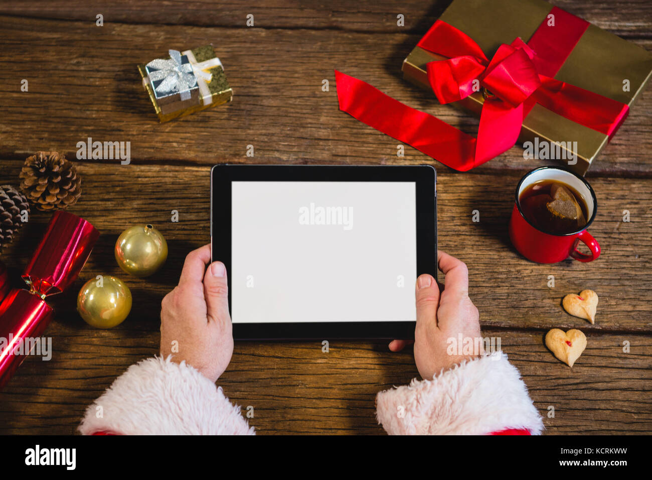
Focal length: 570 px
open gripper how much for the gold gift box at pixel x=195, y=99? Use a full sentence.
The gold gift box at pixel x=195, y=99 is approximately 9.5 centimetres in width.
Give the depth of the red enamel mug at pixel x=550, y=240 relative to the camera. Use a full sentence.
The distance from the camera to the red enamel mug at pixel x=550, y=240 is 60.4 centimetres.
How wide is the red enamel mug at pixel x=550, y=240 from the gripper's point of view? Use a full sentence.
Measured across, the red enamel mug at pixel x=550, y=240 comes to 8.9 centimetres.
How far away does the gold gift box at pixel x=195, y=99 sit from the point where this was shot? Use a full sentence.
The gold gift box at pixel x=195, y=99 is at a depth of 68.5 centimetres.
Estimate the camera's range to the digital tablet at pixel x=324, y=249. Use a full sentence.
The digital tablet at pixel x=324, y=249 sits 60.0 centimetres from the camera.
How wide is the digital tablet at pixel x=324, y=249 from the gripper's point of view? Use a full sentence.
Edge to edge, the digital tablet at pixel x=324, y=249 spans 23.5 centimetres.
